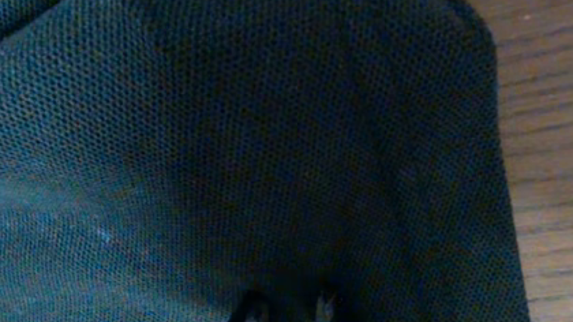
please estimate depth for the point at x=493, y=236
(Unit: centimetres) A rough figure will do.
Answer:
8
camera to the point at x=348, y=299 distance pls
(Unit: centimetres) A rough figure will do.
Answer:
9
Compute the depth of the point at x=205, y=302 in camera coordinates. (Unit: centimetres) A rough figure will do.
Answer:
9
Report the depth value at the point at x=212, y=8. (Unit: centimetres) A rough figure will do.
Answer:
7
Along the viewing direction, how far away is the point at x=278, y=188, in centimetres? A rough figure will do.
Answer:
8
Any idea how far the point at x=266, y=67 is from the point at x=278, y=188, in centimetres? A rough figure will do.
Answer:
2
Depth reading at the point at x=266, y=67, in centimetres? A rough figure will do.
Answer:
8
